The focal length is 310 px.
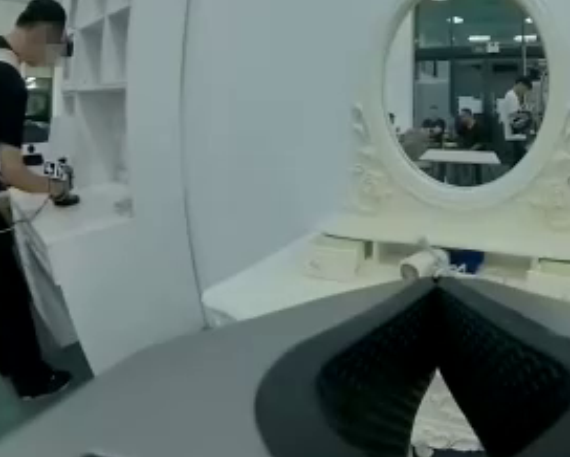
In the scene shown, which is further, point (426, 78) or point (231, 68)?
point (231, 68)

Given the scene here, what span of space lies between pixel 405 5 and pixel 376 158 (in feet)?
1.430

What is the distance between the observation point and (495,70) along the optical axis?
59.3 centimetres

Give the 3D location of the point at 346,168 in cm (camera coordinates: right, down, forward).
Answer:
(17.7, -17.4, 95.0)

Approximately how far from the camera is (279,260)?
929mm

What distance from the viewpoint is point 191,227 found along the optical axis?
1.606 m

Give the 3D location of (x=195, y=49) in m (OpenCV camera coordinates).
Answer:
(-0.430, -0.709, 1.293)

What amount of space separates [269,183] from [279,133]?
0.189m

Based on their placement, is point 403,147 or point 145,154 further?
point 145,154

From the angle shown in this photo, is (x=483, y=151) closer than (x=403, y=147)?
Yes

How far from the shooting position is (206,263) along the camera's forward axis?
1616 millimetres

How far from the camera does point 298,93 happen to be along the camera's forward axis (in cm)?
98.8

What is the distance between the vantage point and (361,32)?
0.777 metres

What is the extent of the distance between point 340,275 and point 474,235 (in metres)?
0.338

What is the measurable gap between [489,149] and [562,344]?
31.52 inches

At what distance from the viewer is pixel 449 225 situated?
2.510 feet

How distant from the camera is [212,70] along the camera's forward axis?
4.091ft

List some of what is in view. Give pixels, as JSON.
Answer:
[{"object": "oval mirror", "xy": [476, 84]}]
